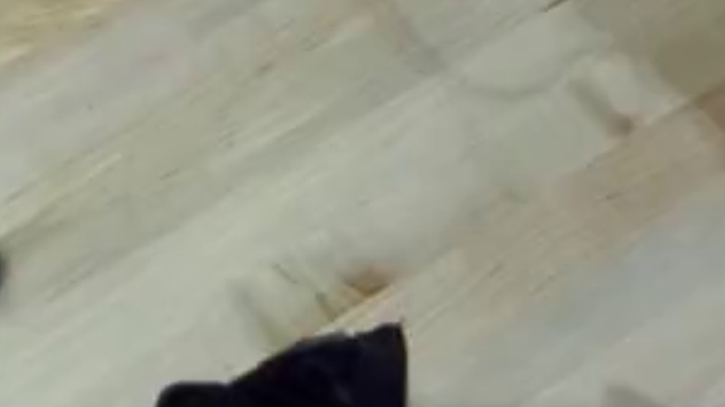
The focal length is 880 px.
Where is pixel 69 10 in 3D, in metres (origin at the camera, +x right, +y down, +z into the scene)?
(-0.170, -0.111, 0.536)

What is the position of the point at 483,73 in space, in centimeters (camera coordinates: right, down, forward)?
(7.0, -7.4, 51.2)

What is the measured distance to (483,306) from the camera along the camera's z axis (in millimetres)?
471

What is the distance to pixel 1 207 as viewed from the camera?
0.501m

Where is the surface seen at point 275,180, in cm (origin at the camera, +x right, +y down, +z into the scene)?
(-4.8, -1.2, 49.8)

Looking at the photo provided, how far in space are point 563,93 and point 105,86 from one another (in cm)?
26.2

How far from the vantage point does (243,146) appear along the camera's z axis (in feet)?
1.655

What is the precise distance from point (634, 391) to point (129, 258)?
0.281m

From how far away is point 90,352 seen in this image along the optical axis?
0.473 meters

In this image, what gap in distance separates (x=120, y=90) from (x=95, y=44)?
33 millimetres

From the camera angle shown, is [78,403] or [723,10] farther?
[723,10]

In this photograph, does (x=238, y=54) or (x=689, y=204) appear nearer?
(x=689, y=204)

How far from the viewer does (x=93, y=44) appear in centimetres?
52.8

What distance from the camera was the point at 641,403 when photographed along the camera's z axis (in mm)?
451

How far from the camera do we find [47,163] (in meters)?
0.507

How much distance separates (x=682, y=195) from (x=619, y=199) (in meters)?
0.035

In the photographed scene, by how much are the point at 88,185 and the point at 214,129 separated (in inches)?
3.00

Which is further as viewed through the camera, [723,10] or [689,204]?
[723,10]

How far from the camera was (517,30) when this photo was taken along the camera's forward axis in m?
0.519

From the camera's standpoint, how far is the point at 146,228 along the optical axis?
493 mm

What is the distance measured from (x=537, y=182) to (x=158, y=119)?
0.216 meters
